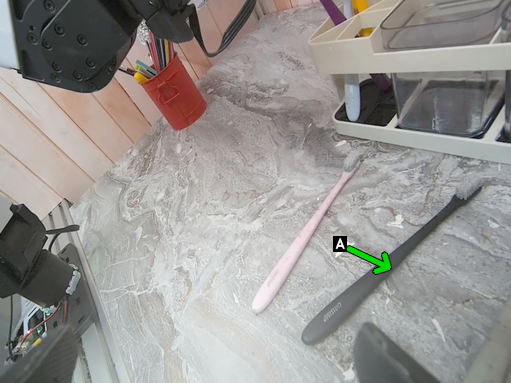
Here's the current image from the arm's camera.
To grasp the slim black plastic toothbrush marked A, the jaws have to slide right.
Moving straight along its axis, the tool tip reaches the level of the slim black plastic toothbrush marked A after 0.113 meters.
